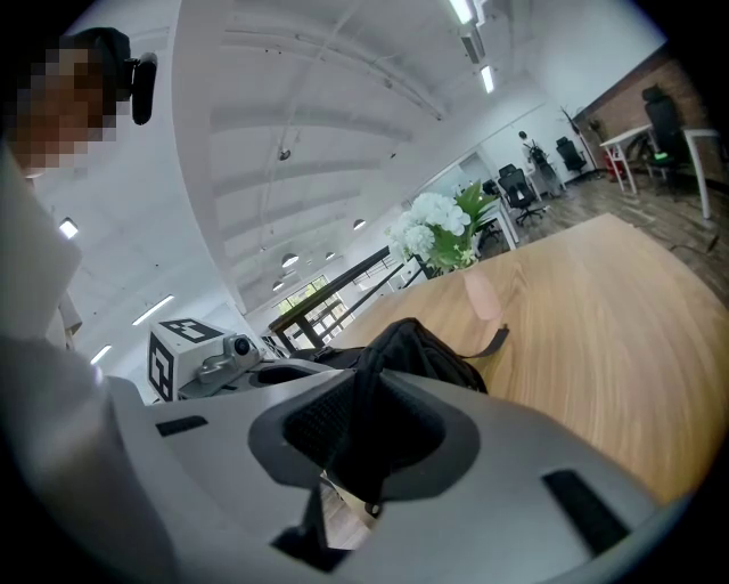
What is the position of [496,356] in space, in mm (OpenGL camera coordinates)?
(217, -116, -237)

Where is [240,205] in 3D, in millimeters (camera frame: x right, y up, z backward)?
(-2679, 1737, -2991)

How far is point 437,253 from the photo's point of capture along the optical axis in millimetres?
267

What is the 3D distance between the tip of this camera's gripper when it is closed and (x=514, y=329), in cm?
31.6

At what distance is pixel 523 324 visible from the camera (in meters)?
0.246

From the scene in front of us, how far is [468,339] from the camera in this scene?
1.037 feet

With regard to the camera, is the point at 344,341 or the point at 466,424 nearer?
the point at 466,424

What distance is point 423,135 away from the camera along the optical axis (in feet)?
12.600

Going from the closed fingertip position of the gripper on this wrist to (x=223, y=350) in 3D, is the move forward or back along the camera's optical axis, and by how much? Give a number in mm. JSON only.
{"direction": "forward", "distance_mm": 26}

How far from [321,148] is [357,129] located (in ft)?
2.747

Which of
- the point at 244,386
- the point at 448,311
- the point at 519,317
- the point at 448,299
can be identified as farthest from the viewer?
the point at 448,299

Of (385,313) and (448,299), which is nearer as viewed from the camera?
(448,299)

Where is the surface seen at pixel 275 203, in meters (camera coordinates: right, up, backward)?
(-2.262, 2.071, -3.723)

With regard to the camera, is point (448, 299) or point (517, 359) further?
point (448, 299)

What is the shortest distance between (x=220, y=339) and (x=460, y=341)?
15.55 inches

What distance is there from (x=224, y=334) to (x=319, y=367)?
107 mm

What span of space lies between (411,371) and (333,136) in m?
4.135

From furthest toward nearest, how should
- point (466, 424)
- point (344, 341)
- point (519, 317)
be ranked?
point (344, 341) → point (519, 317) → point (466, 424)

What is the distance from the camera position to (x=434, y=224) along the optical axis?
0.234m

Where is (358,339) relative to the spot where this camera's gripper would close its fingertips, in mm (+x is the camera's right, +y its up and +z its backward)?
(-28, -163, -591)

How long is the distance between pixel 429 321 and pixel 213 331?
0.487 meters

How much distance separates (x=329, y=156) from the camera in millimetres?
3366

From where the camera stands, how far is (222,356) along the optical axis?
0.128m

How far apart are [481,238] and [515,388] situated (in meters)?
3.788

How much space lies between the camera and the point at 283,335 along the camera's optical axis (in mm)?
883

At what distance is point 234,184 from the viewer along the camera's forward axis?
2399 mm

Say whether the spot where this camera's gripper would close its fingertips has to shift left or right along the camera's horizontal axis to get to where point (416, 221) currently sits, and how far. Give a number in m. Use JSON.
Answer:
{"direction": "right", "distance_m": 0.086}
